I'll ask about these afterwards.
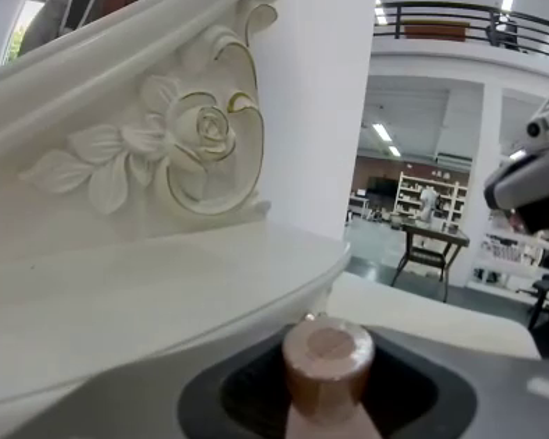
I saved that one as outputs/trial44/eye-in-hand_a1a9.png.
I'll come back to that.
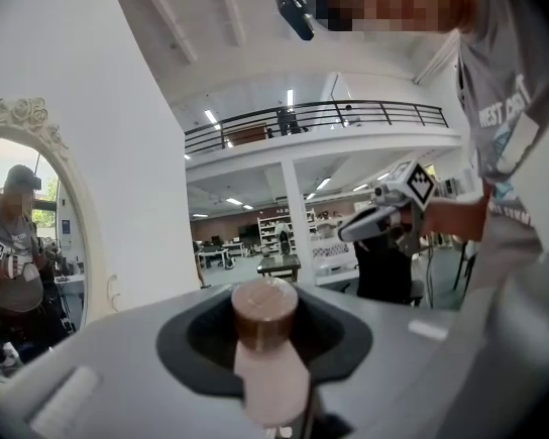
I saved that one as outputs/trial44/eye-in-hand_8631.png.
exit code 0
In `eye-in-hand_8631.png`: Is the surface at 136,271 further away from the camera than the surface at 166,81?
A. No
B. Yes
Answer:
A.
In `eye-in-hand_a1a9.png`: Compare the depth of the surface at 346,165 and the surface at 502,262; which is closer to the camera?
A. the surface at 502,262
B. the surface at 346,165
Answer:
B.
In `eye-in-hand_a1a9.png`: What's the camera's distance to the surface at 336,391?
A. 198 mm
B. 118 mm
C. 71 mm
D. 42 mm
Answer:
C.
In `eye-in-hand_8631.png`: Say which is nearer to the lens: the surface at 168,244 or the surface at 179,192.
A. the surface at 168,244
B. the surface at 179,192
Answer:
A.
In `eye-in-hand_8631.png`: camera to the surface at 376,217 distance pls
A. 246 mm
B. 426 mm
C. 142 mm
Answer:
A.
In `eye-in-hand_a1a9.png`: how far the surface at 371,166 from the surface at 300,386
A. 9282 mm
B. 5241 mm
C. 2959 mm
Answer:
B.
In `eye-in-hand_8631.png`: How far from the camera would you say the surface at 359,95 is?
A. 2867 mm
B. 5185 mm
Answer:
A.
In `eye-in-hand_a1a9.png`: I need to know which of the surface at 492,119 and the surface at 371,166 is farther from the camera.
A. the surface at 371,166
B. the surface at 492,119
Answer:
A.
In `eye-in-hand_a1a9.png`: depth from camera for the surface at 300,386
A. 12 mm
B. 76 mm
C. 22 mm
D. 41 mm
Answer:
B.
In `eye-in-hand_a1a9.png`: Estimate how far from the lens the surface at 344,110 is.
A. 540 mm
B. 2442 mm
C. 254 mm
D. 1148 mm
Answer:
A.
